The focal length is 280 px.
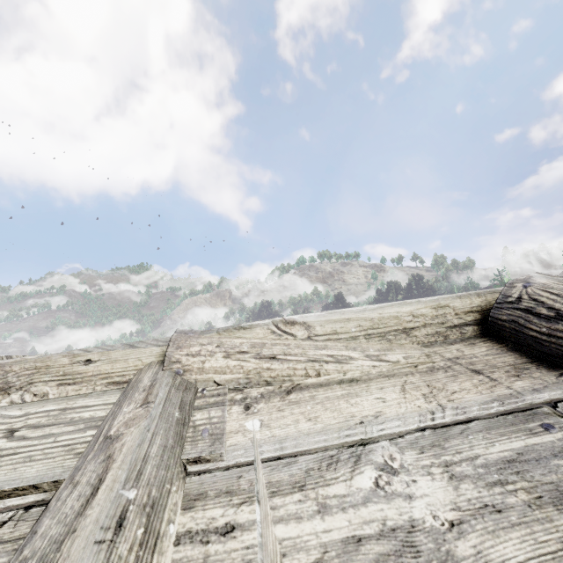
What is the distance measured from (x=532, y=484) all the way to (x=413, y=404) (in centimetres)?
41

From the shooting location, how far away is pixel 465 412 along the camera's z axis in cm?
109

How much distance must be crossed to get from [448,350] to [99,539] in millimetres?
1603

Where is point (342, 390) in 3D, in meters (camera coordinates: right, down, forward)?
(0.28, 0.50, 1.30)

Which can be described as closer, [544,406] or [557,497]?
[557,497]

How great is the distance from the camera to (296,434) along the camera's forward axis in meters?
1.08

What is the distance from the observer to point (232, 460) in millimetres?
994

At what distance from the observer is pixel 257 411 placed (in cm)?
123

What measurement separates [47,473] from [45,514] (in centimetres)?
23

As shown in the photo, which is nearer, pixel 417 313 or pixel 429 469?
pixel 429 469

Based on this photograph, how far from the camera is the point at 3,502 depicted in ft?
3.06

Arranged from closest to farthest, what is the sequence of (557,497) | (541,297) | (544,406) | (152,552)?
(152,552), (557,497), (544,406), (541,297)

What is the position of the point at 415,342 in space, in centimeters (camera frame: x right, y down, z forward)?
(77, 35, 161)

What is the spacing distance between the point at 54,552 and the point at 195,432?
485 millimetres

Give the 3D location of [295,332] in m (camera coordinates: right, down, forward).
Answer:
(0.08, 0.29, 1.59)

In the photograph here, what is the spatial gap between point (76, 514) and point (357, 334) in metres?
1.34

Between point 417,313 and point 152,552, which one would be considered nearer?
point 152,552

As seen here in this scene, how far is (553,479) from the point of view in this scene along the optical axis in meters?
0.81

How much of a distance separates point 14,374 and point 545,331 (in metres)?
2.67

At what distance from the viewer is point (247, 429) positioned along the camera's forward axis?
1128 millimetres

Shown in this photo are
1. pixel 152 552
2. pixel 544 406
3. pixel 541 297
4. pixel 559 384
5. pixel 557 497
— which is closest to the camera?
pixel 152 552

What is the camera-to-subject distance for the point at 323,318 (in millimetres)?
1621

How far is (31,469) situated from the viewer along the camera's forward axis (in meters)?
1.01
